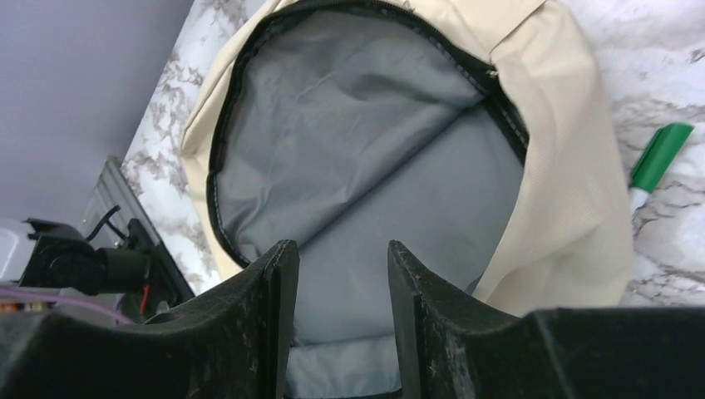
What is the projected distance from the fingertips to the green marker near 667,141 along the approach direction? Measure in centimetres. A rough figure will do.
Approx. 7 centimetres.

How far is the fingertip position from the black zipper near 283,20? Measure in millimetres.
I estimate 190 millimetres.

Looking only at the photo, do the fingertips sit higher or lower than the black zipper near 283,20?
In the photo, the fingertips appear lower than the black zipper near 283,20.

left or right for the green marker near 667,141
Right, that's it.

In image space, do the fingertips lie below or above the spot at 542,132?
The fingertips appear below the spot at 542,132 in the picture.

